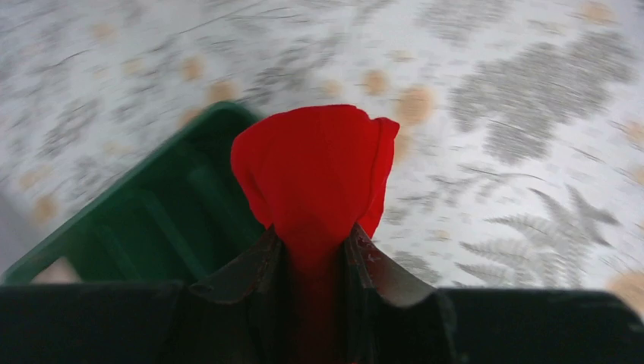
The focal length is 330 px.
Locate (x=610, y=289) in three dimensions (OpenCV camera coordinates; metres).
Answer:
(0.240, 0.087, 0.270)

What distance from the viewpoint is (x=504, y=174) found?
0.890 ft

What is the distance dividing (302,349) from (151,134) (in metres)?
0.298

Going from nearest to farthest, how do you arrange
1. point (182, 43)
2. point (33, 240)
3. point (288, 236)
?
point (288, 236) → point (182, 43) → point (33, 240)

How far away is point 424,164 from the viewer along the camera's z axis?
0.283 meters

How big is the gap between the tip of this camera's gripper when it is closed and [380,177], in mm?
39

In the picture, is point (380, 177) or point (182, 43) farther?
point (182, 43)

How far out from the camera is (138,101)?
0.329 m

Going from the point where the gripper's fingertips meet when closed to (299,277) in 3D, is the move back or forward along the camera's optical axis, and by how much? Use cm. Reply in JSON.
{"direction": "back", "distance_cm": 3.5}

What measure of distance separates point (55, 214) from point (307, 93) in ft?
1.090

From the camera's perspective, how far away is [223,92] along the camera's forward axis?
1.012ft

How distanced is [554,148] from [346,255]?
244mm

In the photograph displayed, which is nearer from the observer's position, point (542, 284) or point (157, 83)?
point (542, 284)

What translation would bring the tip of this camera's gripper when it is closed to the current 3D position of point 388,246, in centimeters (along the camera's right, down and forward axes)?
(6.2, 3.8, 15.4)

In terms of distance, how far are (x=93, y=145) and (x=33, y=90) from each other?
91 mm

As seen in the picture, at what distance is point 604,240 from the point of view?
0.869 ft

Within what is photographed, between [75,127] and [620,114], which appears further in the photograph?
[75,127]

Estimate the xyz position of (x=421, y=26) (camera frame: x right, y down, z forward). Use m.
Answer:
(0.080, -0.129, 0.264)

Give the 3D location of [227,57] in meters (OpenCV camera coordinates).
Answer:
(-0.089, -0.119, 0.301)

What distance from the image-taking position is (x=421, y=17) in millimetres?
263

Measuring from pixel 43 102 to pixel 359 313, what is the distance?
1.421 ft

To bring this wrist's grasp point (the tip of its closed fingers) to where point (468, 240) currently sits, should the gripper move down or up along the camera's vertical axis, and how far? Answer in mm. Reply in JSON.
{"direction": "down", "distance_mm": 30}

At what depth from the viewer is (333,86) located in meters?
0.287

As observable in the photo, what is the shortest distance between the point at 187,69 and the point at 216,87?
0.115ft

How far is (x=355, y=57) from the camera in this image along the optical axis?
0.279 metres

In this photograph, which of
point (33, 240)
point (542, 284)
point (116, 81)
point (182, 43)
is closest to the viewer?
point (542, 284)

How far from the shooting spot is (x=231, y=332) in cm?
5.0
